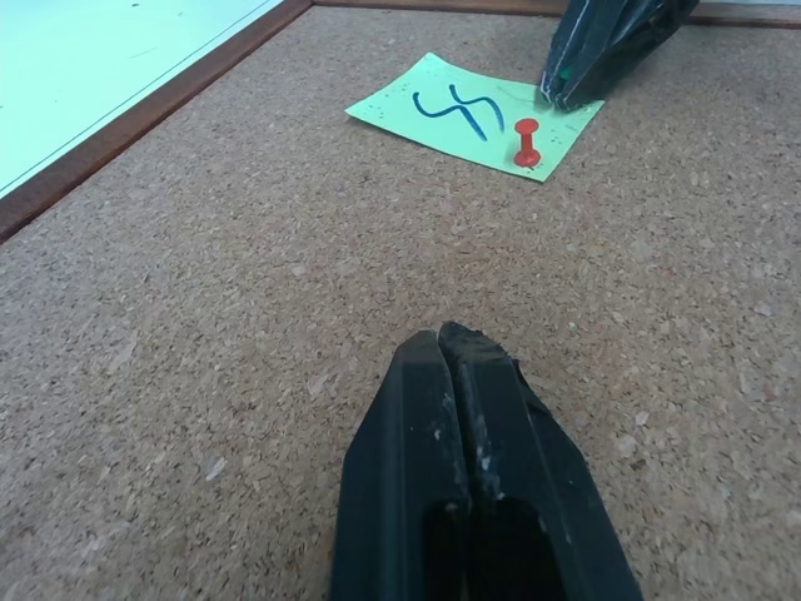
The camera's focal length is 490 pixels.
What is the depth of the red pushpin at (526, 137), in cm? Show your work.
Actual span ≈ 1.4 cm
Edge pixels: (526, 119), (526, 167)
Span in pixels = 167 - 119 = 48 px
Distance from the camera = focal length * actual span / span in pixels = 490 * 1.4 / 48 = 14.3 cm
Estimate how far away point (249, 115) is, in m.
0.184
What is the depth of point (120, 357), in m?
0.115
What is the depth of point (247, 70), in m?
0.212
